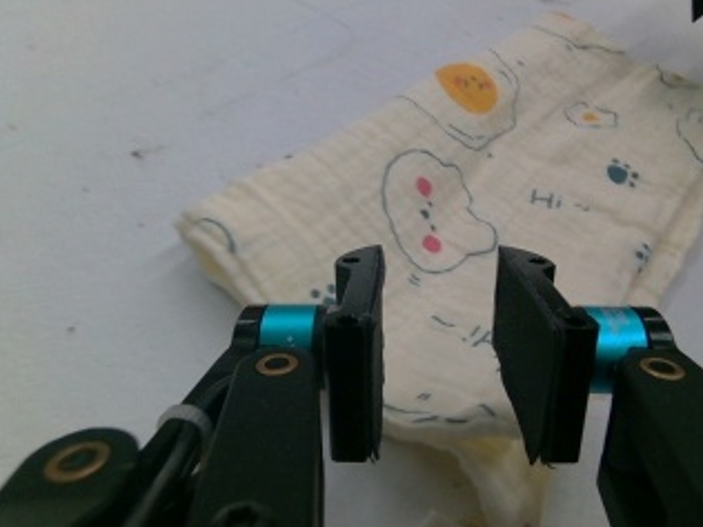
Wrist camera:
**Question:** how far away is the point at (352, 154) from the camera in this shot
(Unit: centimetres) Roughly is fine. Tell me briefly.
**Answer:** Looking through the camera, the point at (352, 154) is about 19 cm away.

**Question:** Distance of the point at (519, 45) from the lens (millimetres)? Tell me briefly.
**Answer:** The point at (519, 45) sits 287 mm from the camera.

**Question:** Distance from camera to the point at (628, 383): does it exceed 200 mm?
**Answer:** no

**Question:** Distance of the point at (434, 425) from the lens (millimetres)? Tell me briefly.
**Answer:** From the viewpoint of this photo, the point at (434, 425) is 112 mm away.

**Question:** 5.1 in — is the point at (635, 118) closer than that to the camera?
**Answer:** no

